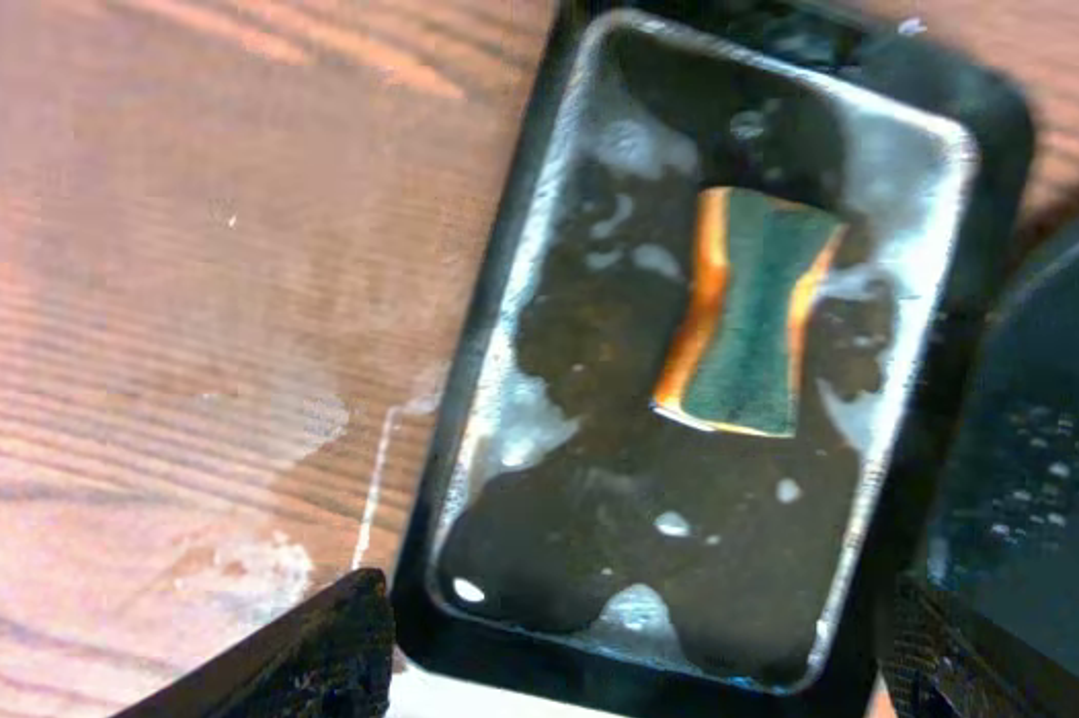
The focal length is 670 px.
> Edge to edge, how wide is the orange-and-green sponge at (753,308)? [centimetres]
Roughly 4.6 centimetres.
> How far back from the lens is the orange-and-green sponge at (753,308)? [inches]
Looks like 9.8 inches.
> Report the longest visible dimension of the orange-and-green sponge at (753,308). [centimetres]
Around 9.1 centimetres long.
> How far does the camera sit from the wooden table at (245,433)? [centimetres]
Around 26.1 centimetres.
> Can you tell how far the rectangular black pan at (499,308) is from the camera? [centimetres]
26.3 centimetres from the camera.
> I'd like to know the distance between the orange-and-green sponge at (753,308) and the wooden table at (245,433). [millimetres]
204 millimetres or so.
